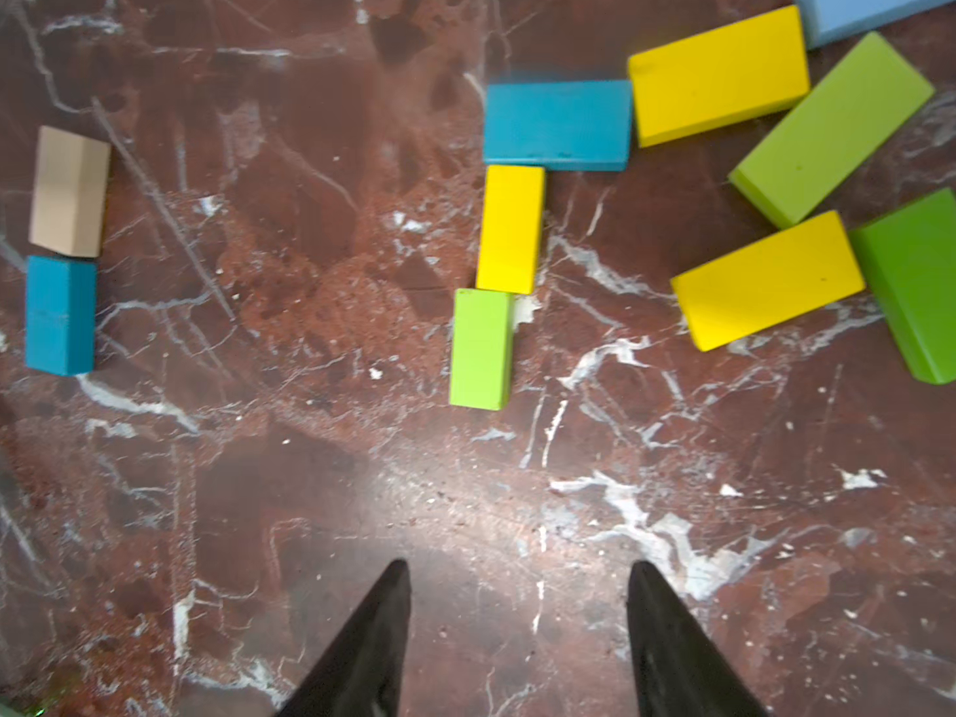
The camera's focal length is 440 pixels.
[request] In the wrist cam view, is the blue block seen at x=555, y=126 up or down from where the gripper points, and by how much?
[reply] That's 3 in up, gripper frame.
[request] In the wrist cam view, is the green block seen at x=874, y=90 up or down from where the gripper points, and by how much?
[reply] That's 3 in up, gripper frame.
[request] Distance the end effector must still advance to draw level with the grey-blue block seen at x=57, y=279?
[reply] Still 6 in.
[request] left shift needed to align gripper with the grey-blue block seen at x=57, y=279? Answer yes or no.
[reply] yes
[request] Relative to the hand, does the blue block seen at x=555, y=126 fall on the left or right?
[reply] Right, no doubt.
[request] My fingers vs the green block seen at x=874, y=90: how far apart, left to right?
[reply] 5 in to the right, roughly.
